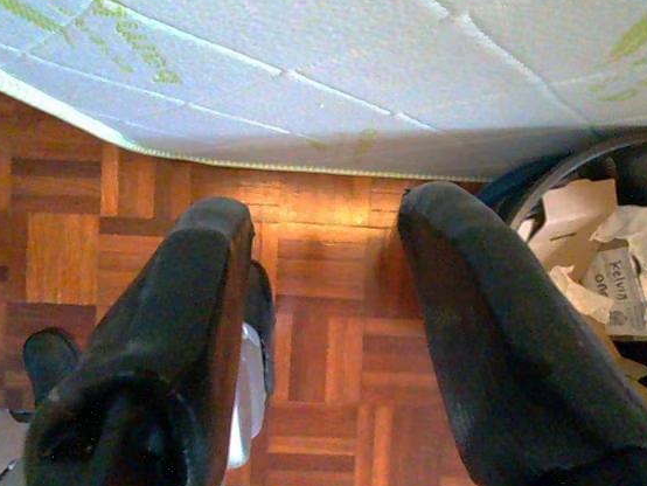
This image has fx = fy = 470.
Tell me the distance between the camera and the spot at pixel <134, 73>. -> About 0.300 metres from the camera.
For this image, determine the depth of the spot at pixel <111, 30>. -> Approximately 0.248 metres.
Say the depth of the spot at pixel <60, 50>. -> Depth: 0.279 metres.
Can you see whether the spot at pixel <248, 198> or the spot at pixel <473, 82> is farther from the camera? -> That would be the spot at pixel <248, 198>.
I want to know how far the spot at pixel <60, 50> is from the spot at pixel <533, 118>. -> Estimated: 0.323 metres.
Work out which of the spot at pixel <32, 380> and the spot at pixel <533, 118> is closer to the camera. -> Going with the spot at pixel <533, 118>.
